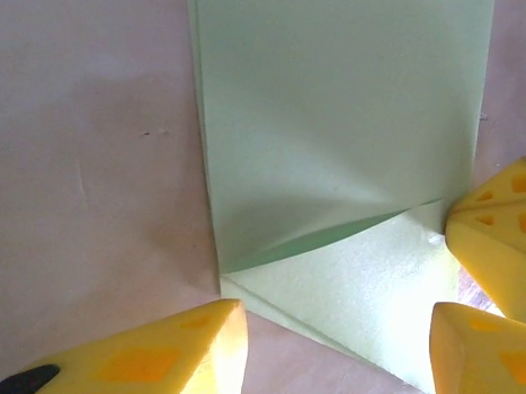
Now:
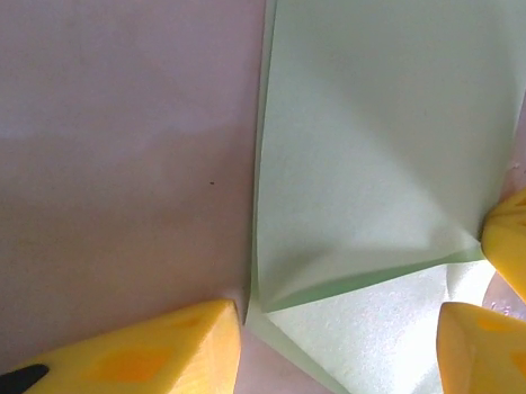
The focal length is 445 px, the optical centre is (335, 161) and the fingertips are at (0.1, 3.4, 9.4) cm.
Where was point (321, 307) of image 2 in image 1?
[288, 264]
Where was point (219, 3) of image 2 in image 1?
out of view
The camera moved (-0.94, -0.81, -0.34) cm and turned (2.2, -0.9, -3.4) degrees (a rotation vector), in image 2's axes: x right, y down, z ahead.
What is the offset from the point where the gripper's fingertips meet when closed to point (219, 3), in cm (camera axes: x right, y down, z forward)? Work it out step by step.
Match in image 1: out of view, so can't triangulate
Estimated depth ≈ 7.7 cm
Right of the camera = (x - centre x) * depth / focal length = (219 - 335) * 7.7 / 445 = -2.0 cm
Down from the camera = (y - centre y) * depth / focal length = (3 - 161) * 7.7 / 445 = -2.7 cm
Offset = (right, down, depth) - fingertips = (-2.0, -2.7, 7.7) - (0.1, 3.4, 9.4) = (-2.1, -6.1, -1.7) cm
Would closing now pinch that exact spot? no
